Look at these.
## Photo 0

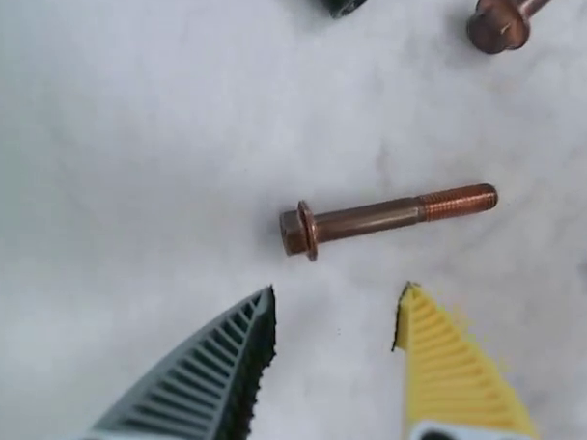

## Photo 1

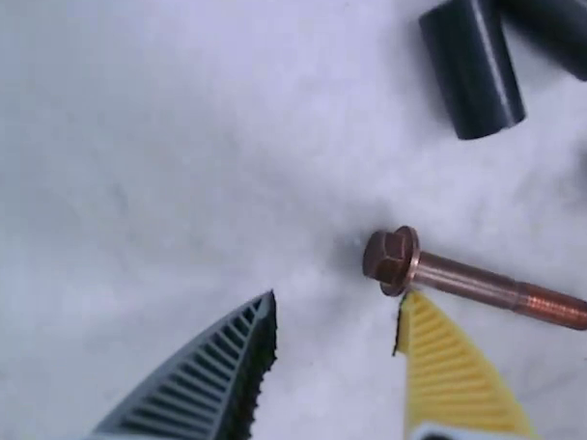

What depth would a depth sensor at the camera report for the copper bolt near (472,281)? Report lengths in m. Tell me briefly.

About 0.130 m.

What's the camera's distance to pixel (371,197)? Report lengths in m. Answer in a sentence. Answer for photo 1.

It's 0.132 m away.

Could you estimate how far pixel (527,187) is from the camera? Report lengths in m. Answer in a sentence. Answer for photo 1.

Pixel (527,187) sits about 0.133 m away.

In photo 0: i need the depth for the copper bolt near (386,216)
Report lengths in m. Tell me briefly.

About 0.148 m.

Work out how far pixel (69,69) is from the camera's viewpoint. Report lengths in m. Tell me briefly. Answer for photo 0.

Maybe 0.146 m.

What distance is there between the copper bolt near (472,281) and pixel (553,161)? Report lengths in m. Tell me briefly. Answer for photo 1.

Roughly 0.044 m in a straight line.

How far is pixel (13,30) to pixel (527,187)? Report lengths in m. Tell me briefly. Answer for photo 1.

Roughly 0.153 m in a straight line.

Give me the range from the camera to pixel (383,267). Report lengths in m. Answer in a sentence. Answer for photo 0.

It's about 0.159 m away.

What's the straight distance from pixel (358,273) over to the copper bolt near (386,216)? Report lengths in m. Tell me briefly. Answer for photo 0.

Approximately 0.025 m.

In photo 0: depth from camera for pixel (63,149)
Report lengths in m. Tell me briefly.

Estimated at 0.149 m.

